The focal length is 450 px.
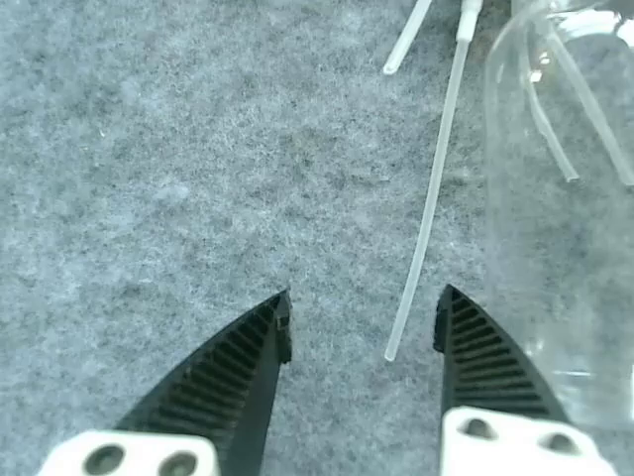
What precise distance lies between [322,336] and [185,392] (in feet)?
0.161

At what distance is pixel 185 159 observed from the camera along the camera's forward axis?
5.42 inches

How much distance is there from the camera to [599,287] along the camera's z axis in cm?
12.4

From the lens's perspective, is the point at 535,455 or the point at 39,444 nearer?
the point at 535,455

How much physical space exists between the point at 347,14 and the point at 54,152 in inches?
3.95

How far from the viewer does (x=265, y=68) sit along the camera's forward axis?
137mm

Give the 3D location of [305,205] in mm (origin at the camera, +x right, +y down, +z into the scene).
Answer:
(-3, -10, 133)

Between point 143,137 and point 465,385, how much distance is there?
11.4 cm

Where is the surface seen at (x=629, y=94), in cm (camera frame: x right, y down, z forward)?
(8.8, -4.0, 12.6)

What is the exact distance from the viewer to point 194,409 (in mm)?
87

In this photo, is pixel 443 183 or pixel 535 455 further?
pixel 443 183

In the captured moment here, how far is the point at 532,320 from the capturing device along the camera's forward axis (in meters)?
0.126

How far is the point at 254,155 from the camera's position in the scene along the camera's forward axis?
136 millimetres

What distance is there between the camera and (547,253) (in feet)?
0.413

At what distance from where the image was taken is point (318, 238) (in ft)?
0.435

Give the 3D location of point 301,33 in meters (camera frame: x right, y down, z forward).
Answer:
(-0.005, -0.062, 0.136)

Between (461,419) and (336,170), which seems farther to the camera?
(336,170)

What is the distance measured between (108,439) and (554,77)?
14.0cm

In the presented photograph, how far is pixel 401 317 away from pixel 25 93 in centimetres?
13.8

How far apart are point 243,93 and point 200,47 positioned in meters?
0.020

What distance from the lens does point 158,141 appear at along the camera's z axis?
13.9cm
